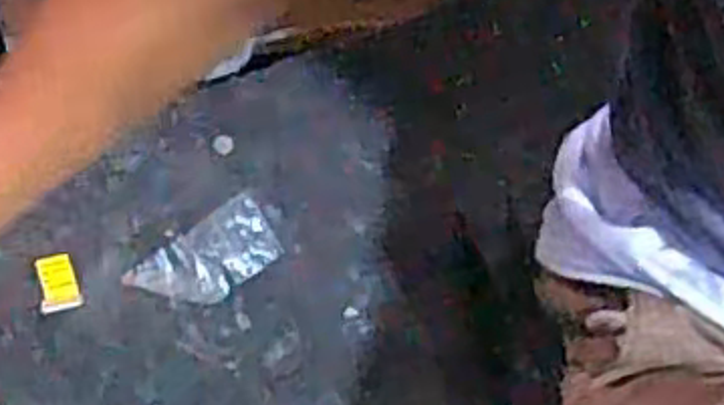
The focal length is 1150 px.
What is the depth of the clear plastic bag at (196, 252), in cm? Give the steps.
Edges: (124, 285), (254, 194)
Actual size ≈ 9.7 cm
Apparent size = √((254 - 124)² + (285 - 194)²) = 159 px
Depth = focal length · actual size / apparent size = 1150 · 9.7 / 159 = 70.2 cm
